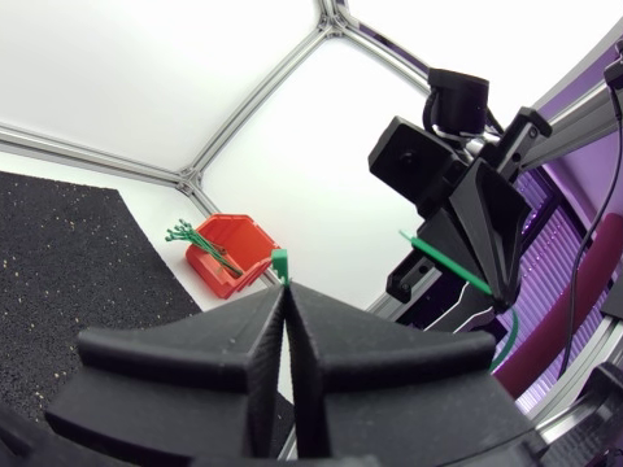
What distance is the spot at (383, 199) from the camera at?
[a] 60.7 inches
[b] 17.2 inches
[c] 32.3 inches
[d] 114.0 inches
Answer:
c
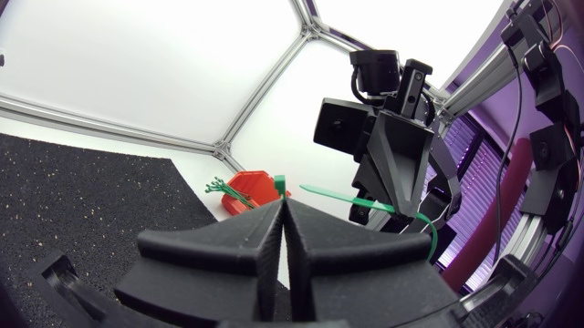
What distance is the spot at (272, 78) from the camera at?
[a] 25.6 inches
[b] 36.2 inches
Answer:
b
